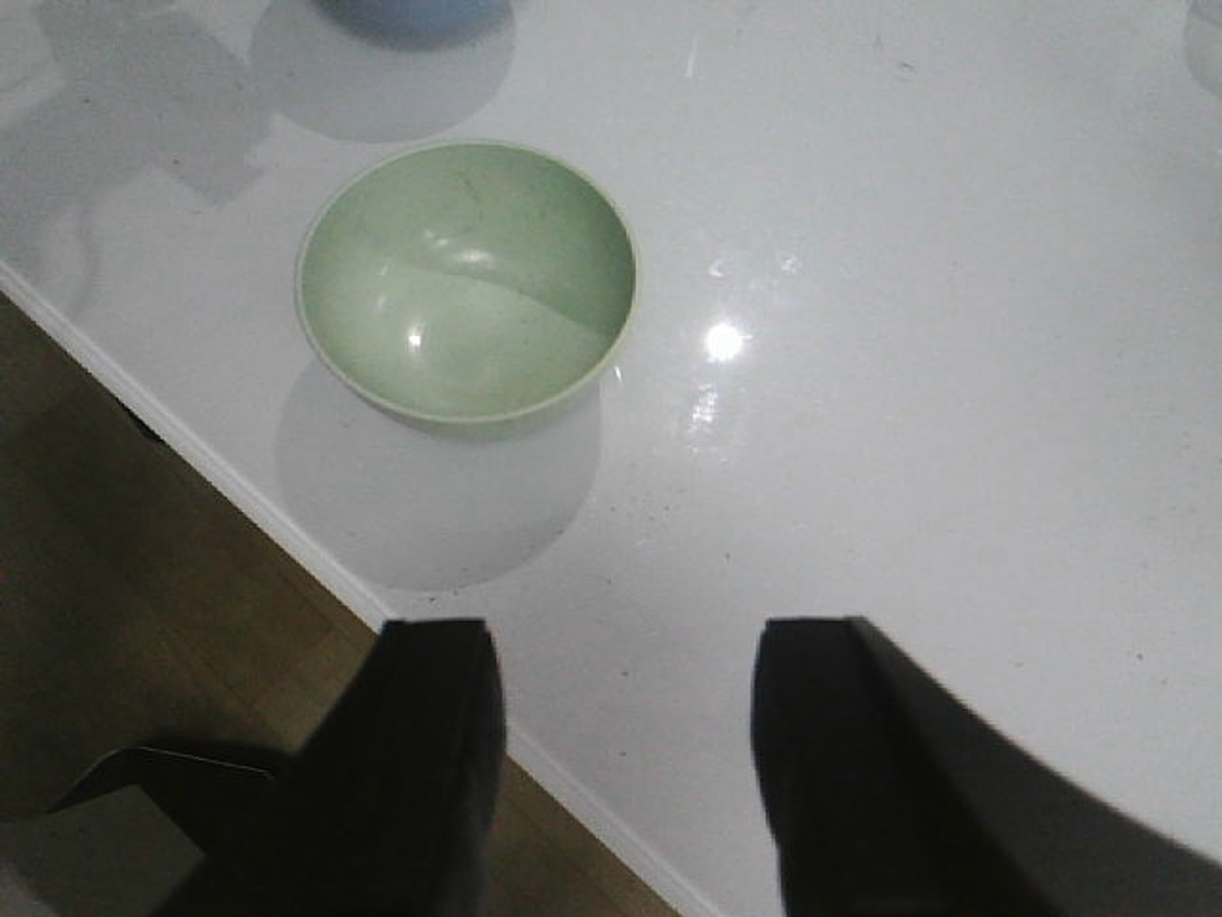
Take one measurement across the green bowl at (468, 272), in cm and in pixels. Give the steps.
Real span ≈ 13.1 cm
Edges: (298, 283), (634, 283)
Span in the image = 634 − 298 = 336 px
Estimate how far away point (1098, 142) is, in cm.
49.9
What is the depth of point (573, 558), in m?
0.383
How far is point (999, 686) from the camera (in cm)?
37.0
